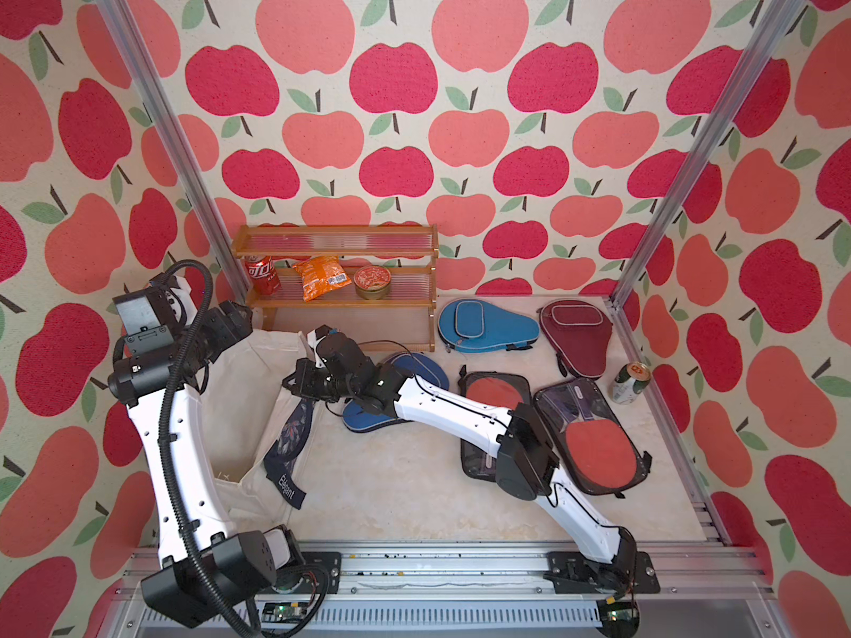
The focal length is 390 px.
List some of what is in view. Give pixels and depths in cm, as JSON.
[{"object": "round gold red tin", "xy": [371, 283], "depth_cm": 100.3}, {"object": "wooden two-tier shelf", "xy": [392, 267], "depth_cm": 119.6}, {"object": "red soda can", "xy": [261, 271], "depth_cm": 95.7}, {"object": "orange snack bag", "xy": [320, 275], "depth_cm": 100.6}]
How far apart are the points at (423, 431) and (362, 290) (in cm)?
38.3
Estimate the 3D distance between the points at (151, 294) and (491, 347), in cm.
80.9
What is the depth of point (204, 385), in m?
0.602
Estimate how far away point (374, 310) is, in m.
1.212
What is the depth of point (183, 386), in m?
0.447
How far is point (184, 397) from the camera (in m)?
0.437
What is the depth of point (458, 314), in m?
1.139
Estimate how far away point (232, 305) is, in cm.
63.0
